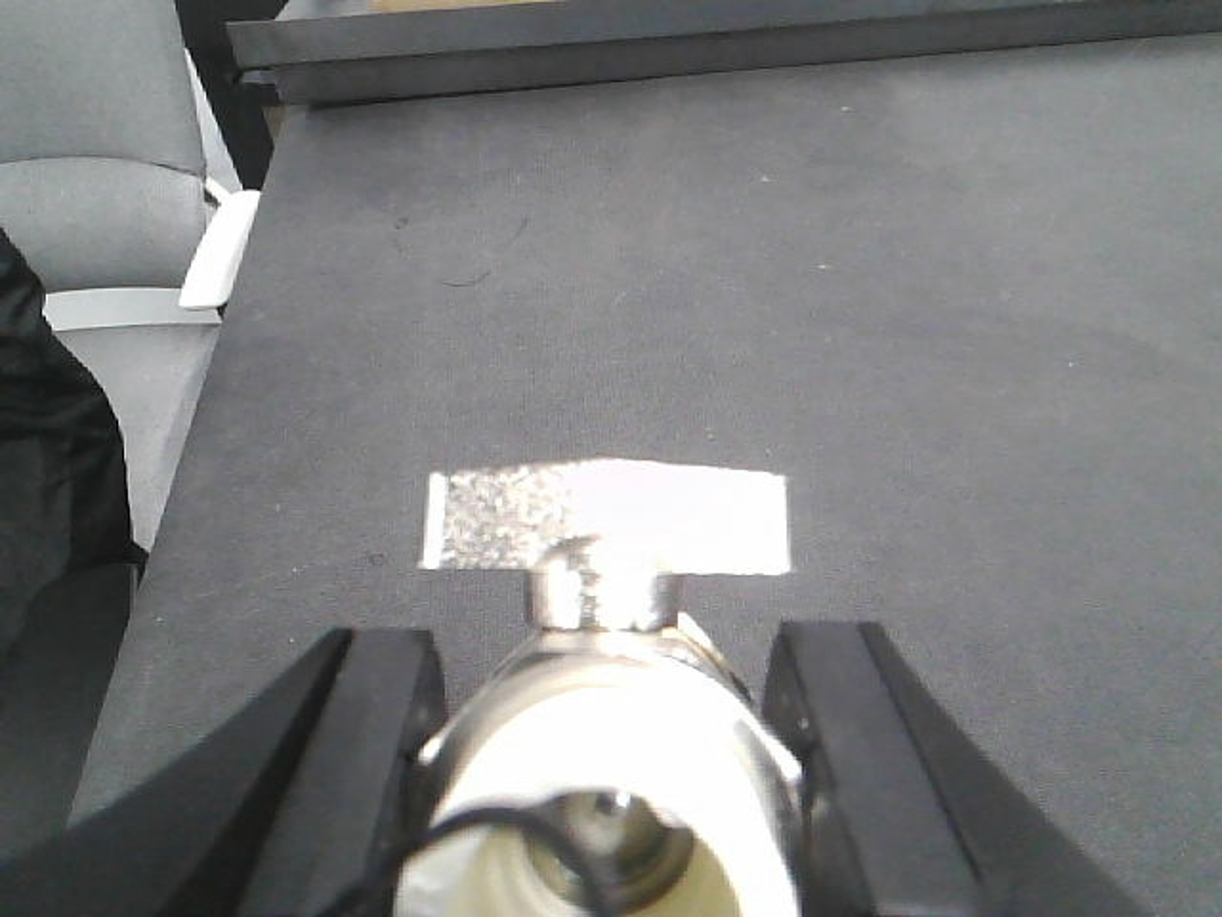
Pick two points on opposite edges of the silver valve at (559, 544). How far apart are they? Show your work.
True size ≈ 20.4 cm
Edge pixels: (424, 544), (787, 544)
Size in pixels = 787 − 424 = 363 px
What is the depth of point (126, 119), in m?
0.981
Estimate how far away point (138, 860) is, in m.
0.071
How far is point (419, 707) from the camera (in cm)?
10.1
